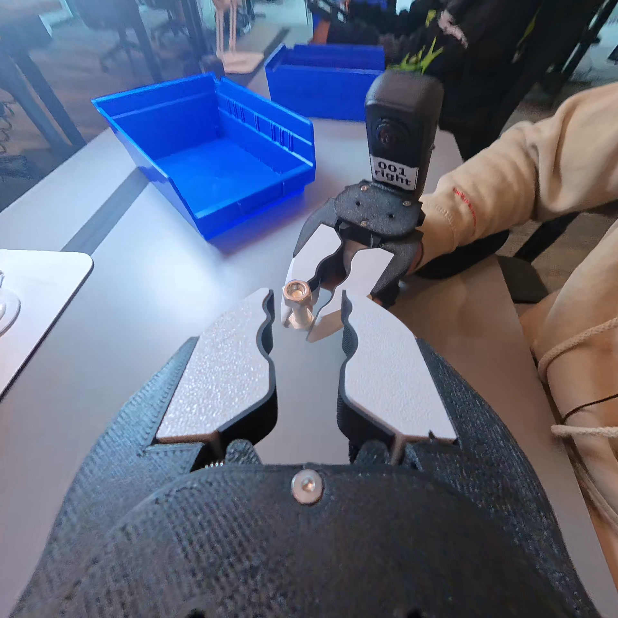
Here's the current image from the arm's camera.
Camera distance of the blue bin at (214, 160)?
About 0.498 m.
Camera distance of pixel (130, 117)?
About 0.434 m.
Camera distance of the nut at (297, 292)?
About 0.163 m.
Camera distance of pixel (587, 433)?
About 0.206 m.
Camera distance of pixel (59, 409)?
About 0.247 m.
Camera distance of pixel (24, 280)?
About 0.329 m.
